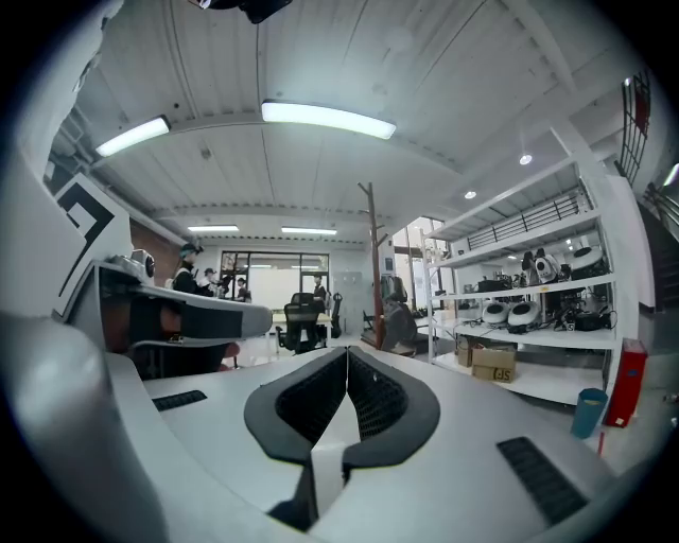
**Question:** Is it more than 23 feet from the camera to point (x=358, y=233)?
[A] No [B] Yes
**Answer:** A

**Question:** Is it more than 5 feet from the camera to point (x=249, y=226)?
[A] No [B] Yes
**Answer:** B

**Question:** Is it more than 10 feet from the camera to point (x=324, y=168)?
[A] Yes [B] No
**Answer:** B

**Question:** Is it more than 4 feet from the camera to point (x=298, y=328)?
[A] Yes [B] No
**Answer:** A

